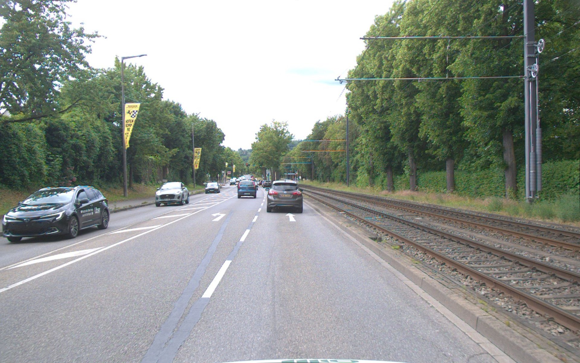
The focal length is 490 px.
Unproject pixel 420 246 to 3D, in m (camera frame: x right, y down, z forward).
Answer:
(3.04, 1.56, 11.86)

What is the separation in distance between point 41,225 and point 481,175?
24516 mm

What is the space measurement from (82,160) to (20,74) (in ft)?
44.0

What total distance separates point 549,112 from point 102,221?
2080 centimetres

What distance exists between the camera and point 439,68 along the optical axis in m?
31.0

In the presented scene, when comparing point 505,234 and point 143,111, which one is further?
point 143,111

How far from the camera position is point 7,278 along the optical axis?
7719 mm

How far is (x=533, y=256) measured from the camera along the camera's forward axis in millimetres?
10296

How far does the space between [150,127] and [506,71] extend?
3494 centimetres

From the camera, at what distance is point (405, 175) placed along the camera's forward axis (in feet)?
150

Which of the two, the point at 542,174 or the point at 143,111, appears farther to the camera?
the point at 143,111

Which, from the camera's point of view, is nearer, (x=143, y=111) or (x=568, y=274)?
(x=568, y=274)

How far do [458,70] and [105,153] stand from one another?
2538 centimetres

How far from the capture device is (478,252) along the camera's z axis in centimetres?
1145

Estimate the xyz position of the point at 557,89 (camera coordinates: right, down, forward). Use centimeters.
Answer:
(1252, -403, 2322)

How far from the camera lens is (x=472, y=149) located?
103 ft

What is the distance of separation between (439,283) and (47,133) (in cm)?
2953

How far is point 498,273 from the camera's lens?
9.09 meters

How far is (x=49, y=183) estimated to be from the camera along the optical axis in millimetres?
29543

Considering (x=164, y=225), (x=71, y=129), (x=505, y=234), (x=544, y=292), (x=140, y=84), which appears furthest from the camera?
(x=140, y=84)

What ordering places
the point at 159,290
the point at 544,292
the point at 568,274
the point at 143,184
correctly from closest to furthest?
the point at 159,290, the point at 544,292, the point at 568,274, the point at 143,184

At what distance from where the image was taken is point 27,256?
10.5 metres

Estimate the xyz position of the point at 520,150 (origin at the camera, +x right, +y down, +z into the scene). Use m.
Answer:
(12.01, -1.44, 26.00)
